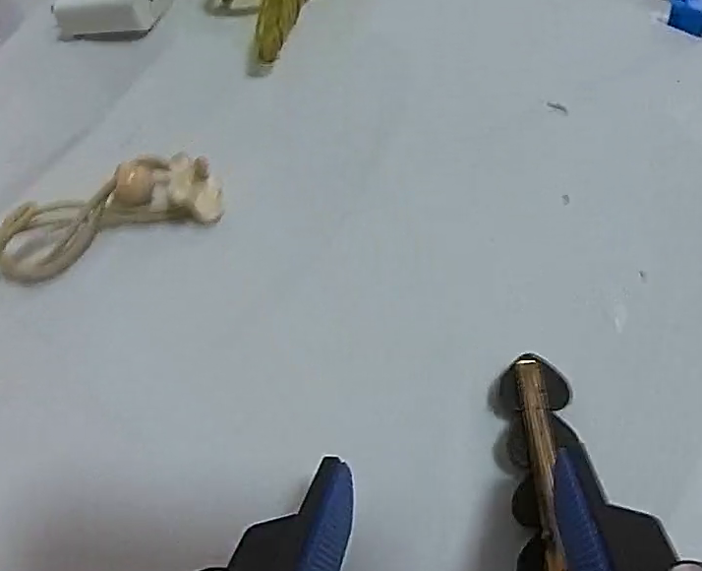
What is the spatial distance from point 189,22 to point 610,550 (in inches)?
10.53

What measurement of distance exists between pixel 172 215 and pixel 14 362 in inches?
2.68

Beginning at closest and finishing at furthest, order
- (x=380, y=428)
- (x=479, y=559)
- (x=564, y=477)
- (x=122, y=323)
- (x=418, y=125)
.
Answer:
(x=564, y=477) → (x=479, y=559) → (x=380, y=428) → (x=122, y=323) → (x=418, y=125)

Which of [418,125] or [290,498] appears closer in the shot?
[290,498]

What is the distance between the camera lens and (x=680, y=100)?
204 mm

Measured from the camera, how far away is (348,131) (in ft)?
0.672

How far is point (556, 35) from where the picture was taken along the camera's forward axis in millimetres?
231

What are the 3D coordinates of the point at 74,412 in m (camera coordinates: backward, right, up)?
(-0.152, -0.077, -0.033)

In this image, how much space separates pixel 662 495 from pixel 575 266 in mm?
70

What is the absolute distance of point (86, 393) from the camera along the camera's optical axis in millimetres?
155

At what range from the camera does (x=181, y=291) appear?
17.2 centimetres

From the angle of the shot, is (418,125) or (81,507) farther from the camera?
(418,125)

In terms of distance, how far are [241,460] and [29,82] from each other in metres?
0.217

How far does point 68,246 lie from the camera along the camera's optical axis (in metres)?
0.181

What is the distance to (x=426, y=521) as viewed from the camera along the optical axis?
5.10 inches

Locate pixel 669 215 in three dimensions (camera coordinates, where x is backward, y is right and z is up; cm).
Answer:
(-17.4, 10.1, 2.4)

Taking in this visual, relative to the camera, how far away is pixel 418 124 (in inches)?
8.04
